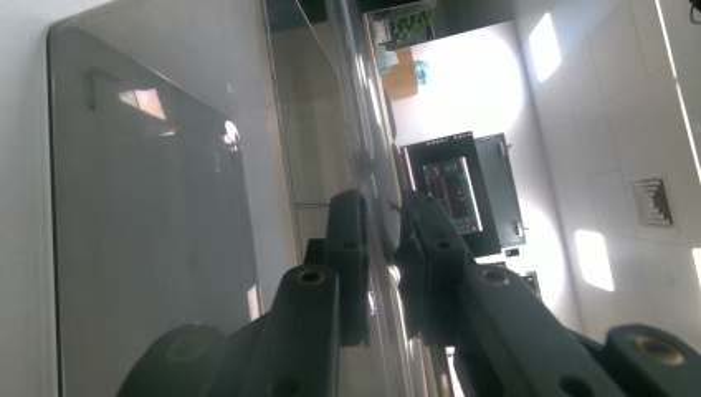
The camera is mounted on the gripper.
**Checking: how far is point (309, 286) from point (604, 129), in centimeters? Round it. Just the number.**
358

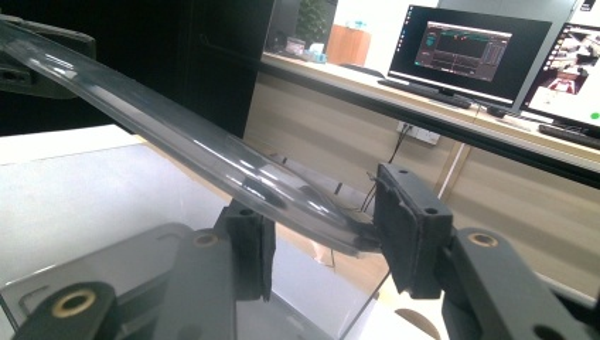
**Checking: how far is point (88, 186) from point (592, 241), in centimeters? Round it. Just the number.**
147

